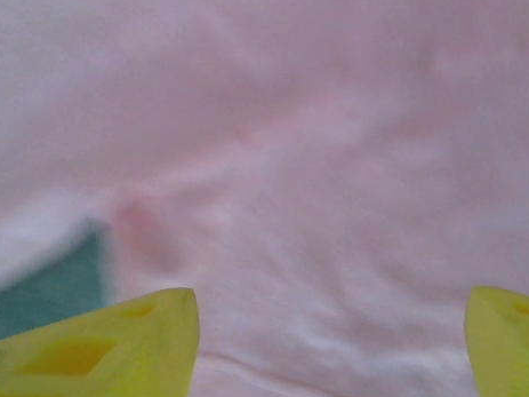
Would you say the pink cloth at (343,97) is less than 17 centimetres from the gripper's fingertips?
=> yes
